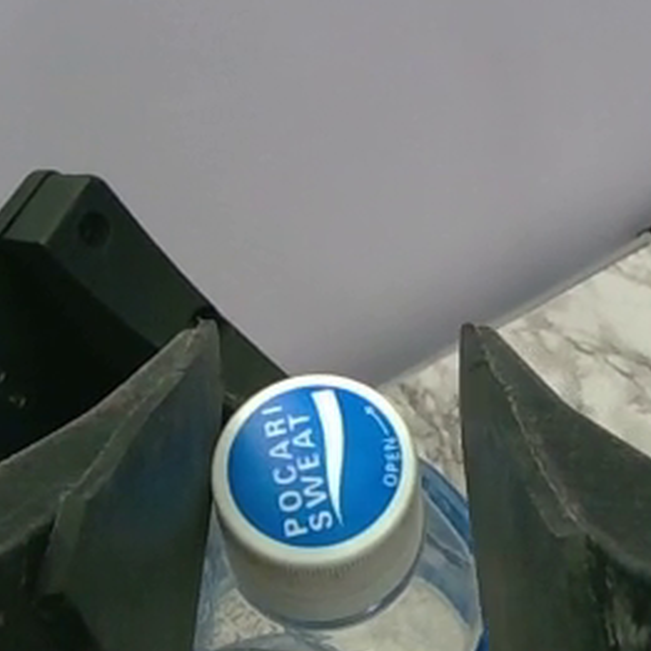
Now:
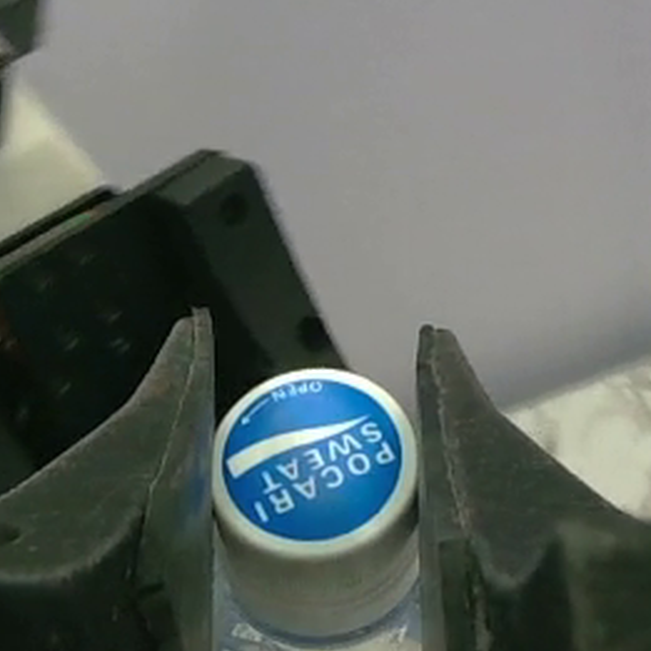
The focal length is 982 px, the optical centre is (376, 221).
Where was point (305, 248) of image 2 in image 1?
[181, 239]
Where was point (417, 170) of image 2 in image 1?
[286, 144]
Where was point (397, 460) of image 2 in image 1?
moved
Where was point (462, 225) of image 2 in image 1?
[340, 193]
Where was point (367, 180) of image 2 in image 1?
[236, 162]
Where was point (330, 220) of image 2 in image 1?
[203, 208]
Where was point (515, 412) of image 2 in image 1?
[418, 371]
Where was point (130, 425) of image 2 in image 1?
on the gripper
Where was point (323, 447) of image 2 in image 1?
moved
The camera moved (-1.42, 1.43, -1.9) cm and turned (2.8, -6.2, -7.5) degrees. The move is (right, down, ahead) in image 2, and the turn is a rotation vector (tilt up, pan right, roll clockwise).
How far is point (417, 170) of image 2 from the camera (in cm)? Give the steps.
In image 1: (286, 144)
Lens distortion: small
With the camera's turn undone = (286, 144) rotated by (-2.8, 6.2, 7.5) degrees = (400, 188)
Parallax in y = 188 - 170 = 18 px
Pixels from centre = 188 - 221 = -33 px
Depth = (focal length * move down - pixels from centre * move ahead) / parallax = (982 * 1.43 - (-33) * (-1.9)) / 18 = (1404.26 - 62.7) / 18 = 1341.56 / 18 = 74.5 cm
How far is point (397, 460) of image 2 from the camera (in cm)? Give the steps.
In image 1: it moved, so can't triangulate
Depth: about 11.9 cm
